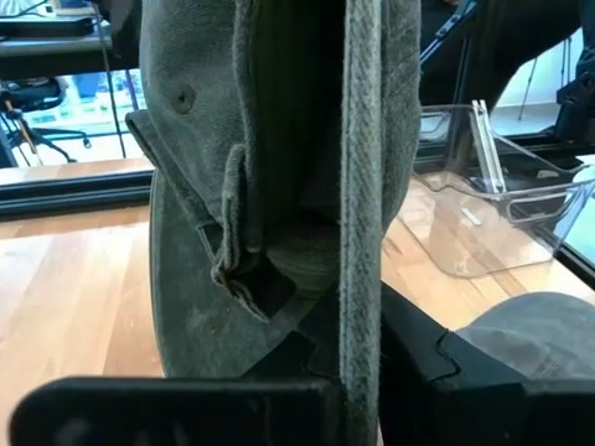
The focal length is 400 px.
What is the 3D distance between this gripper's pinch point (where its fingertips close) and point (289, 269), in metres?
0.024

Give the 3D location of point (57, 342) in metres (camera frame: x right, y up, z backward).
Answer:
(-0.207, -0.104, -0.358)

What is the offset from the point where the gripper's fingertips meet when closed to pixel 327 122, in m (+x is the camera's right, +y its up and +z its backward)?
(-0.009, 0.048, -0.004)

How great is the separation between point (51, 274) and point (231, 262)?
0.406 metres

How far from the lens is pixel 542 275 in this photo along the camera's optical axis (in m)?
0.408

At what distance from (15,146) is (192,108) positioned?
8.202 ft

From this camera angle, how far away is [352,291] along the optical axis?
67 mm

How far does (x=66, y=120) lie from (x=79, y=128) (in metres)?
0.112

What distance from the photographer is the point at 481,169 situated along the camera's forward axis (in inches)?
22.12

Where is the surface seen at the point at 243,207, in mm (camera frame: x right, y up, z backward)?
(-14, 4, -110)

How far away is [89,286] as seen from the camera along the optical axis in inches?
16.55

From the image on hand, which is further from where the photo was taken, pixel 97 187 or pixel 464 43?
pixel 97 187

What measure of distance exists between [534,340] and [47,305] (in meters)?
0.427

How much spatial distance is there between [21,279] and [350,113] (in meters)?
0.477

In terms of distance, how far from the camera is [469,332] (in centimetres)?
28.1

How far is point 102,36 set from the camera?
84.0cm

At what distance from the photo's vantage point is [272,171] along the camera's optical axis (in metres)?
0.110

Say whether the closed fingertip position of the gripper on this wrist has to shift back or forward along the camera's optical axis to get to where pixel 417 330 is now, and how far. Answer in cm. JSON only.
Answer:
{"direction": "back", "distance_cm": 3.6}

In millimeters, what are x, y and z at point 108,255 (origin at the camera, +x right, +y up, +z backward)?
(-211, -37, -463)

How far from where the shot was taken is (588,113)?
62.4cm

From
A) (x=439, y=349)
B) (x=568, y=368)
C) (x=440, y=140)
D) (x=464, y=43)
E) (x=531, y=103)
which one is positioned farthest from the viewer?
(x=531, y=103)

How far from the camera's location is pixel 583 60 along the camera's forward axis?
1.911 feet

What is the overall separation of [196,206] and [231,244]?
0.095ft

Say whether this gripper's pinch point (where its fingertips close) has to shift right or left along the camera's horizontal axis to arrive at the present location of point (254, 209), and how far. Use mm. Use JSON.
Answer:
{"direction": "left", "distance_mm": 29}

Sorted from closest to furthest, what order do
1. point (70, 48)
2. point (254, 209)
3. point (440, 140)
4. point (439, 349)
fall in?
point (439, 349) → point (254, 209) → point (440, 140) → point (70, 48)

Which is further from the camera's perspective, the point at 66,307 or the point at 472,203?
the point at 66,307

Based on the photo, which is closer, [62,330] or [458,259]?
[62,330]
